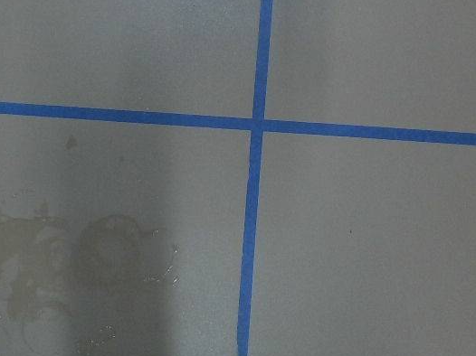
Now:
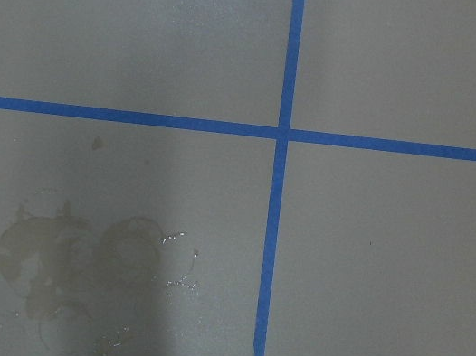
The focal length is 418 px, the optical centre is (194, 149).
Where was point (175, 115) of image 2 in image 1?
[148, 110]
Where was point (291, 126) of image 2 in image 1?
[266, 117]
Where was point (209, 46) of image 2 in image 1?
[179, 40]
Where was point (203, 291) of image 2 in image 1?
[184, 286]
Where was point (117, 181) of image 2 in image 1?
[93, 179]
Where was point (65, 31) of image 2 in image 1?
[35, 31]
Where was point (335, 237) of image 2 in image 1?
[315, 227]
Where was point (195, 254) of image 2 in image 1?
[175, 249]
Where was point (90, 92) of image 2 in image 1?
[63, 91]
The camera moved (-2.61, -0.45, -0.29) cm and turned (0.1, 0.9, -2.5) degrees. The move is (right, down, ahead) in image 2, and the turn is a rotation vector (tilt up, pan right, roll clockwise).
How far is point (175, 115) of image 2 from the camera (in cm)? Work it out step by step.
Match in image 1: (148, 110)
Lens distortion: small
Without the rotation = (148, 110) rotated by (-0.1, -0.9, 2.5) degrees = (143, 109)
Parallax in x = 143 - 175 = -32 px
Pixels from centre = 143 - 194 = -51 px
Depth = (focal length * move right - pixels from centre * move ahead) / parallax = (418 * (-2.61) - (-51) * (-0.29)) / (-32) = (-1090.98 - 14.79) / (-32) = -1105.77 / (-32) = 34.6 cm
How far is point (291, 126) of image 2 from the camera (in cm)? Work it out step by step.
Match in image 1: (266, 117)
Lens distortion: small
Without the rotation = (266, 117) rotated by (-0.1, -0.9, 2.5) degrees = (261, 121)
Parallax in x = 261 - 291 = -30 px
Pixels from centre = 261 - 194 = 67 px
Depth = (focal length * move right - pixels from centre * move ahead) / parallax = (418 * (-2.61) - 67 * (-0.29)) / (-30) = (-1090.98 - (-19.43)) / (-30) = -1071.55 / (-30) = 35.7 cm
